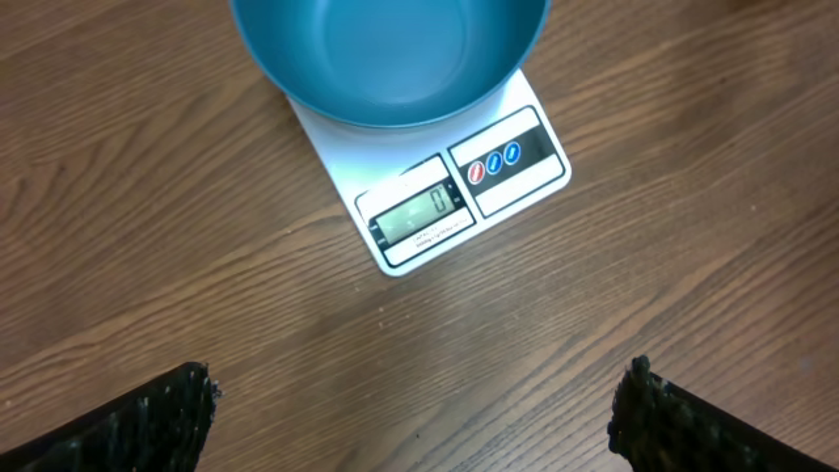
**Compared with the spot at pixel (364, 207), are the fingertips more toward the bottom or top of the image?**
Bottom.

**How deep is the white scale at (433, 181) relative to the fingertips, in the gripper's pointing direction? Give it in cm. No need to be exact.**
21 cm.

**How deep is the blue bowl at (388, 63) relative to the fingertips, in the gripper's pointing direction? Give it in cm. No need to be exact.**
23 cm.

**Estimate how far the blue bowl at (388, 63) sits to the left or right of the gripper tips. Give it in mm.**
21 mm left.

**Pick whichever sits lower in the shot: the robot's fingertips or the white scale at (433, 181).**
The robot's fingertips.

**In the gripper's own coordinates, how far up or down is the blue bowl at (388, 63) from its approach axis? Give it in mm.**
51 mm up.

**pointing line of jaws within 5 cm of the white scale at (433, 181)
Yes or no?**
Yes.

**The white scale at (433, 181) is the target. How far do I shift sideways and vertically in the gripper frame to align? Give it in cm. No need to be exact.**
1 cm right, 2 cm down.

